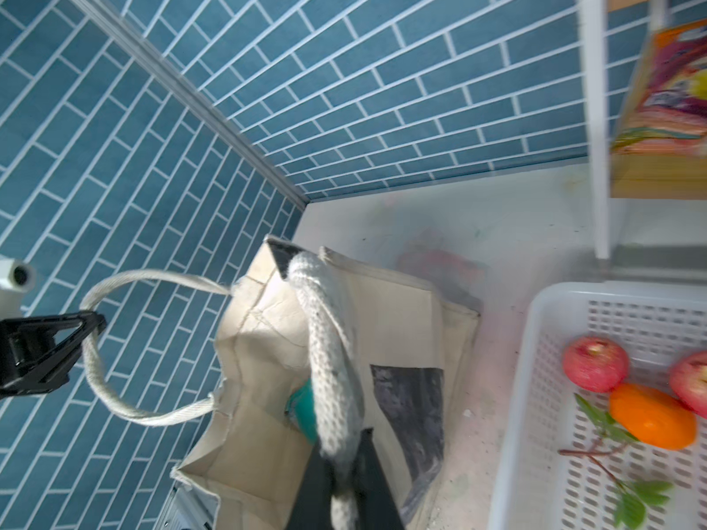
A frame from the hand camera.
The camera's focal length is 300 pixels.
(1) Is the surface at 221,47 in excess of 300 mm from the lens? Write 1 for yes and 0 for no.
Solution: 1
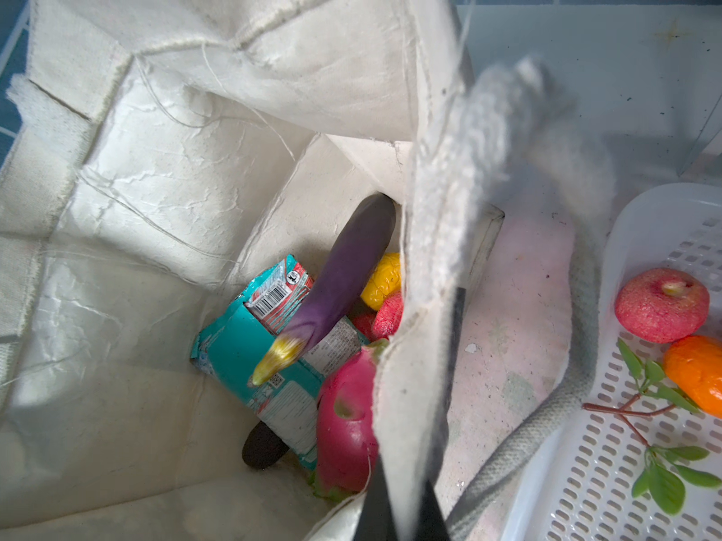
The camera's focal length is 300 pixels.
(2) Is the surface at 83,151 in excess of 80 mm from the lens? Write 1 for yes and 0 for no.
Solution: 1
